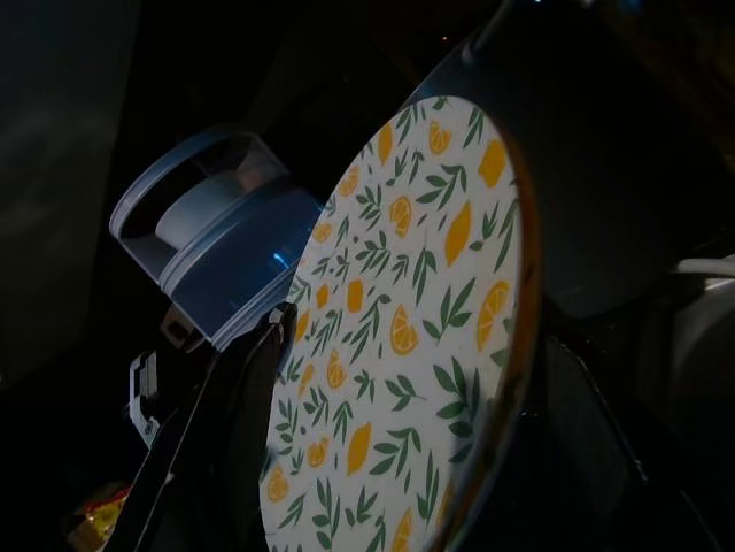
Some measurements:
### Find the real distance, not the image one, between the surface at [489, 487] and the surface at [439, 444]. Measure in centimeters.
1.9 cm

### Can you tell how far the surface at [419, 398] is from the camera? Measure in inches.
5.4 in

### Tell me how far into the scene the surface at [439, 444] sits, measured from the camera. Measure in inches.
4.8 in

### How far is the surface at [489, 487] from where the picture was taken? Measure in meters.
0.106 m

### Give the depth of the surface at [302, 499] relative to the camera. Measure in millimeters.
172 mm

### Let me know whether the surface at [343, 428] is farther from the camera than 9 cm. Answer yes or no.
yes

